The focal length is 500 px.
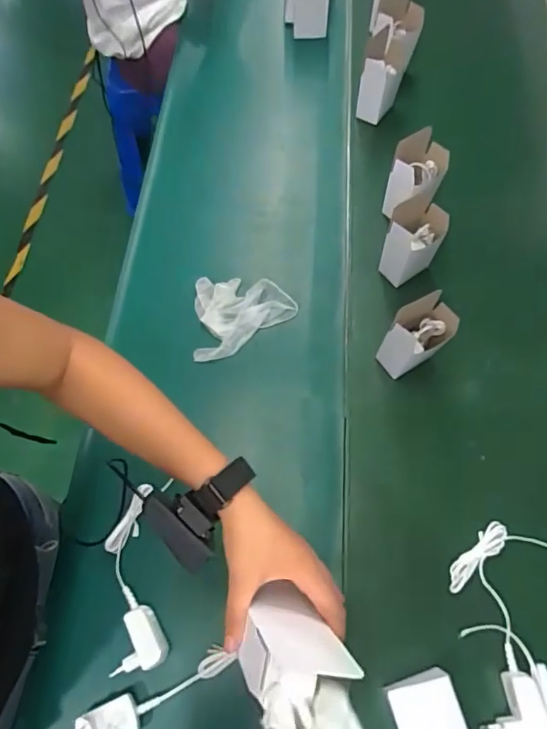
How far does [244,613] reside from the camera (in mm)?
399

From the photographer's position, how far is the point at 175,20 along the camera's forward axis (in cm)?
124.8

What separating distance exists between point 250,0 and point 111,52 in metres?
0.443

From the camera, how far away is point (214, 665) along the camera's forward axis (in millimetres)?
550

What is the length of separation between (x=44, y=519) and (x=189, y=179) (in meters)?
0.693

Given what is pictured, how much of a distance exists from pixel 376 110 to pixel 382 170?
0.105m

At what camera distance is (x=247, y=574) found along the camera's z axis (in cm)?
40.3

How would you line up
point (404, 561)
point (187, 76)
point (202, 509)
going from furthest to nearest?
point (187, 76) → point (404, 561) → point (202, 509)

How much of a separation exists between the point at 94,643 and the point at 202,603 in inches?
5.12

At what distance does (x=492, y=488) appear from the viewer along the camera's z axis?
0.660m

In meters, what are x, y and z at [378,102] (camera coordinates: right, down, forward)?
(0.185, -0.464, 0.883)

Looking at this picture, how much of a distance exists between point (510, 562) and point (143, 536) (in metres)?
0.500

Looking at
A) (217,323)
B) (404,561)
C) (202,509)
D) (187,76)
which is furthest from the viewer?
(187,76)

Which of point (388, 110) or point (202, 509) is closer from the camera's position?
point (202, 509)

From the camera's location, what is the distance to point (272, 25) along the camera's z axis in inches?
55.21

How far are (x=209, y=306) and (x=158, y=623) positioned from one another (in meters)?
0.415

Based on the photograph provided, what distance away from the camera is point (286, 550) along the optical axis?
0.408 m

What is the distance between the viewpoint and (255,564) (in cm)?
40.5

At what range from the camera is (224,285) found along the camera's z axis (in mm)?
752

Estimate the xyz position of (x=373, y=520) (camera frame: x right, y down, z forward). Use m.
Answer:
(0.132, 0.209, 0.695)

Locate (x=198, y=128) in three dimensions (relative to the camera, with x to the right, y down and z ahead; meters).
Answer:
(-0.153, -0.477, 0.988)

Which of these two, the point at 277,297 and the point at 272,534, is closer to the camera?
the point at 272,534

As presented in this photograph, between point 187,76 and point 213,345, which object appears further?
point 187,76
